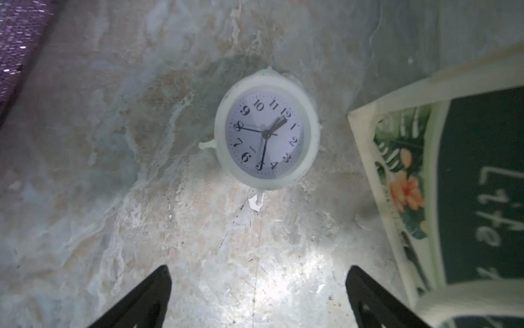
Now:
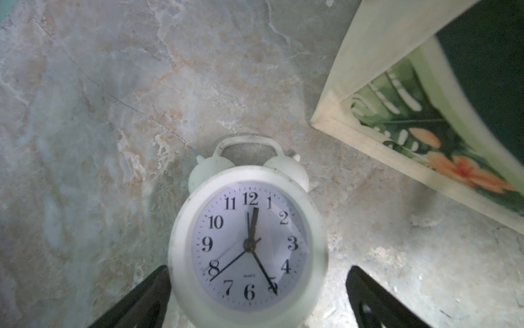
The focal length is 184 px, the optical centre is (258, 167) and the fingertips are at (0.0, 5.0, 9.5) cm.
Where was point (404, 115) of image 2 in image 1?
[405, 137]
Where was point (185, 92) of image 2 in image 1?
[294, 23]
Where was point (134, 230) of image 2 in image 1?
[204, 71]
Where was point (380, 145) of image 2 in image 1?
[372, 162]
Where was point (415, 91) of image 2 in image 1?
[422, 125]
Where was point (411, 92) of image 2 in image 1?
[419, 125]
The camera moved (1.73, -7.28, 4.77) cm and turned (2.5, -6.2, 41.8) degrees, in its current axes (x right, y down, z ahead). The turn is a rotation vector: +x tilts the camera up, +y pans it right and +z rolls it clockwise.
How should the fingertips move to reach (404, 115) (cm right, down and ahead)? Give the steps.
In image 1: (405, 137)
Lens distortion: small
Without the rotation = (405, 137) rotated by (-2.5, 6.2, -41.8) degrees = (375, 39)
Disparity in y = 39 - 115 = -76 px
Pixels from centre = 39 - 167 = -128 px
Depth = (focal length * move down - pixels from centre * move ahead) / disparity = (184 * (-7.28) - (-128) * 4.77) / (-76) = (-1339.52 - (-610.56)) / (-76) = -728.96 / (-76) = 9.6 cm
Right of the camera = (x - centre x) * depth / focal length = (404 - 258) * 9.6 / 184 = 7.6 cm
Down from the camera = (y - centre y) * depth / focal length = (115 - 167) * 9.6 / 184 = -2.7 cm
Offset = (right, down, depth) - fingertips = (7.6, -2.7, 9.6) - (0.0, 5.0, 9.5) = (7.6, -7.7, 0.1) cm
Would closing now pinch that exact spot? no
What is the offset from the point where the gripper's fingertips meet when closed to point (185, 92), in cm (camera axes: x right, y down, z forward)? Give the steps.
In image 1: (294, 23)
Lens distortion: small
Without the rotation = (294, 23) rotated by (-2.5, 6.2, -41.8) degrees = (212, 41)
Disparity in y = 41 - 92 = -51 px
Pixels from centre = 41 - 167 = -126 px
Depth = (focal length * move down - pixels from centre * move ahead) / disparity = (184 * (-7.28) - (-126) * 4.77) / (-51) = (-1339.52 - (-601.02)) / (-51) = -738.5 / (-51) = 14.5 cm
Right of the camera: about -5.8 cm
Down from the camera: about -5.5 cm
Offset = (right, down, depth) - fingertips = (-5.8, -5.5, 14.5) - (0.0, 5.0, 9.5) = (-5.8, -10.5, 5.0) cm
Would closing now pinch that exact spot? no
